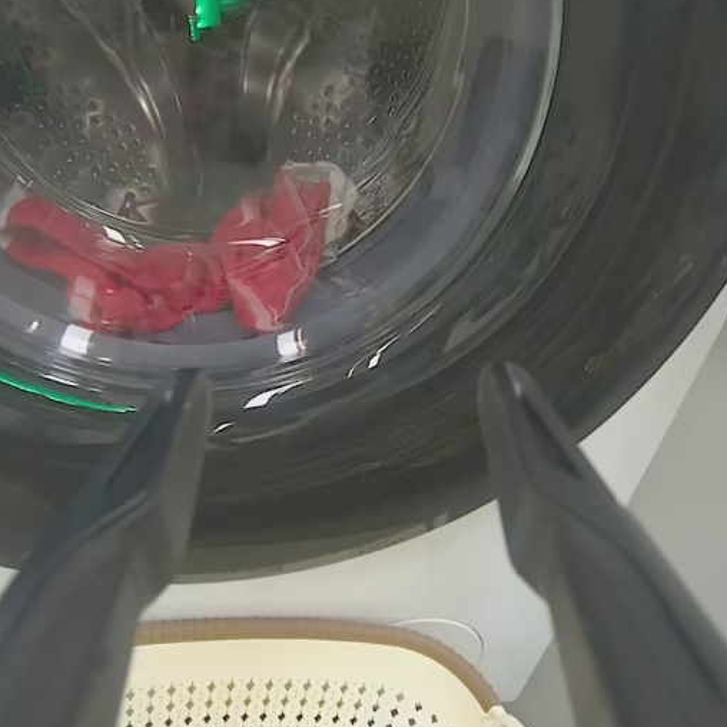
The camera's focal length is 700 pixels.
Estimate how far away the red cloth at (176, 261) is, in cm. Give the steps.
Actual span ≈ 14.3 cm
Edges: (55, 274), (326, 245)
Apparent span = √((326 - 55)² + (274 - 245)²) = 273 px
Distance from the camera = focal length · actual span / apparent span = 700 · 14.3 / 273 = 36.7 cm
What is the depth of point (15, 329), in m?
0.323
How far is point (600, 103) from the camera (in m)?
0.263
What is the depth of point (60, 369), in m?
0.328
